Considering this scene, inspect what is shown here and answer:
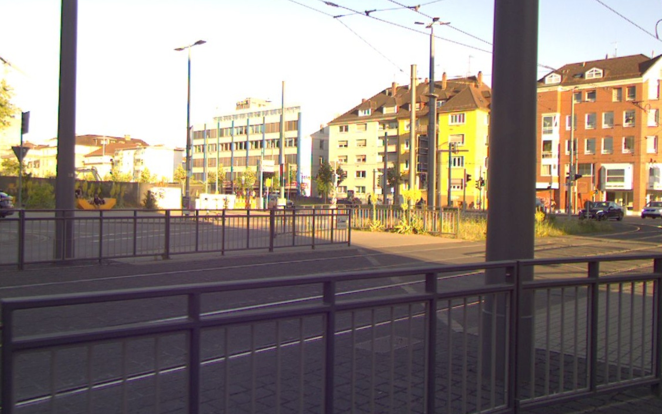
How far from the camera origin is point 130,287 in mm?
7607

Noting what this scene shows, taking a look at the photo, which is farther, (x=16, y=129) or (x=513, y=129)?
(x=16, y=129)

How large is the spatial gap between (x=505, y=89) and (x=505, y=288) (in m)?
1.64

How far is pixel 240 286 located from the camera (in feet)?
25.9

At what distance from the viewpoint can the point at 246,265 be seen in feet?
33.4

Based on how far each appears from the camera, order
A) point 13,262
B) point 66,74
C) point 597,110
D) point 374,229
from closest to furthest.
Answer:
1. point 13,262
2. point 66,74
3. point 374,229
4. point 597,110

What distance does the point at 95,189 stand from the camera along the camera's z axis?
4670 centimetres

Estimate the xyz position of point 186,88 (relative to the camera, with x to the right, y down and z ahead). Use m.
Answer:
(-7.51, -5.92, 29.20)

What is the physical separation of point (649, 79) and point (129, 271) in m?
84.7

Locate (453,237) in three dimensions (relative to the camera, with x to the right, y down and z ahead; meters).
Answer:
(3.68, 0.88, 18.70)

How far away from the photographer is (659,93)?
263 feet

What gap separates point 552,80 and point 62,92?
84.4 meters

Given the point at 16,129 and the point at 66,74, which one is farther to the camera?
the point at 16,129

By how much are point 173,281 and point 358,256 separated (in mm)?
5025

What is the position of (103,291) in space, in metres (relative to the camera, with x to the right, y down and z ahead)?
(-2.96, 1.06, 7.23)

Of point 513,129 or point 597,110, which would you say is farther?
point 597,110

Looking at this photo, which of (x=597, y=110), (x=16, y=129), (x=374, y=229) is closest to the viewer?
(x=16, y=129)

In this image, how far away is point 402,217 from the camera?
20.9 metres

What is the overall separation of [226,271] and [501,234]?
570 cm

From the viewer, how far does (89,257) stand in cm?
1013

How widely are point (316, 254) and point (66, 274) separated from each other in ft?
18.4

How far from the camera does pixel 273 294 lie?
7.58 metres

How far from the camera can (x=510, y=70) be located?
14.9 ft
